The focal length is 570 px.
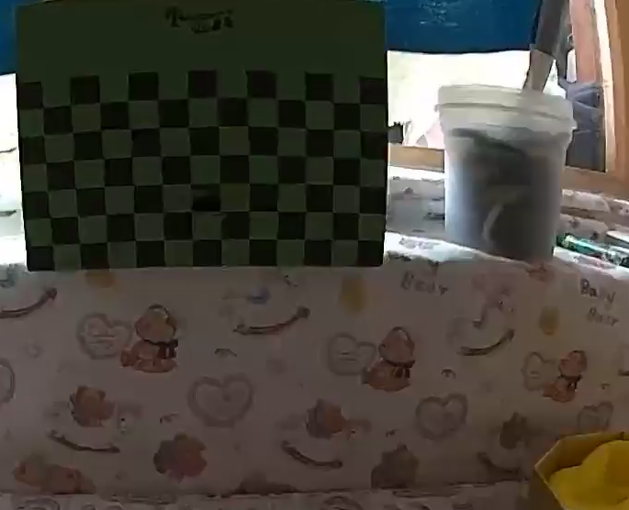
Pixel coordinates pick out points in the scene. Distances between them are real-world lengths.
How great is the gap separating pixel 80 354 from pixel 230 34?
17.8 centimetres

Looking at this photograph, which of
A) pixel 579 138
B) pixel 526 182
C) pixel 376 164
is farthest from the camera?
pixel 579 138

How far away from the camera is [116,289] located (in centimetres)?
27.1

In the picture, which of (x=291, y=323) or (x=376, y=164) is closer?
(x=376, y=164)

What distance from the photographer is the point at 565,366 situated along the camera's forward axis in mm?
339

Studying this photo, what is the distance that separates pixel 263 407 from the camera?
11.83 inches

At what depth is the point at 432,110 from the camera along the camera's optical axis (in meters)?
0.391

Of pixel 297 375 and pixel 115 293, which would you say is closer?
pixel 115 293

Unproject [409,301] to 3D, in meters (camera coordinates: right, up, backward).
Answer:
(0.052, -0.024, -0.308)

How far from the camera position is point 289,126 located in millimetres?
255

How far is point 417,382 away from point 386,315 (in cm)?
4.5

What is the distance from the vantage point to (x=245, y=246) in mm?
262

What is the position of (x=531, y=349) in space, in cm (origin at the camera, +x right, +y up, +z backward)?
(13.7, -5.2, -33.2)

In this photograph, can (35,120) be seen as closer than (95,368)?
Yes

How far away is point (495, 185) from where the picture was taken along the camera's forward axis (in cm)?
33.5

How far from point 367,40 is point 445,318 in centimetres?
15.4

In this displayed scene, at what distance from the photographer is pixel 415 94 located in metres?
0.379

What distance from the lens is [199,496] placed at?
0.969ft

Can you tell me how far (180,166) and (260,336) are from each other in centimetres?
9.9

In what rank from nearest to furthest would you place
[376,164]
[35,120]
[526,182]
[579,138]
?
[35,120] < [376,164] < [526,182] < [579,138]

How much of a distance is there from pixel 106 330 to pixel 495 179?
0.243 meters

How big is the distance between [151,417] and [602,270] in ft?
0.981

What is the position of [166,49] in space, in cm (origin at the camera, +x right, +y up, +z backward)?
(-6.0, 9.3, -23.5)
